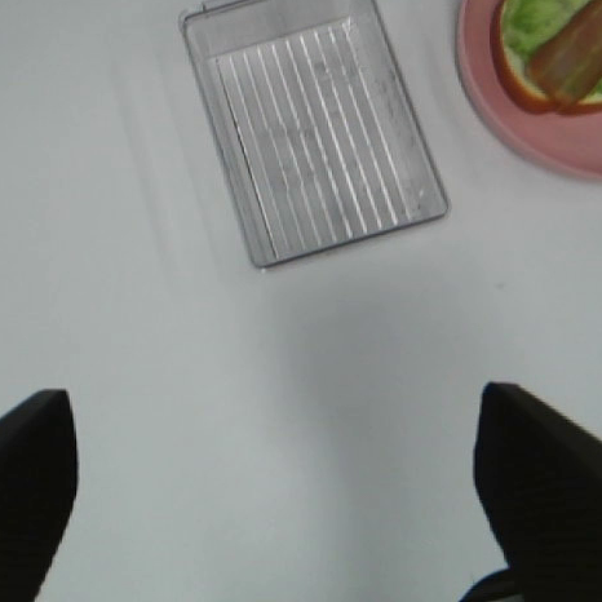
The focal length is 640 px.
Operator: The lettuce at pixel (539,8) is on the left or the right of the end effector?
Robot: Right
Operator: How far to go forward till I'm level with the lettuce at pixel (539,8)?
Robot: 376 mm
